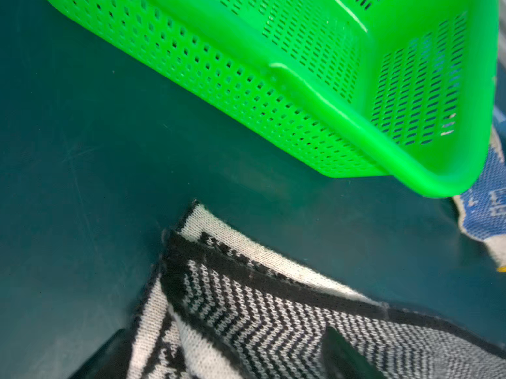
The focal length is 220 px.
Operator: Starting at the middle of the photo, does the path to the basket seen at <358, 78> head towards or away from the left border?
a) away from
b) towards
Robot: a
Operator: If this photo were placed immediately to the right of another photo, would the basket seen at <358, 78> be closer to the join than to this photo's outer edge?
a) yes
b) no
Robot: b
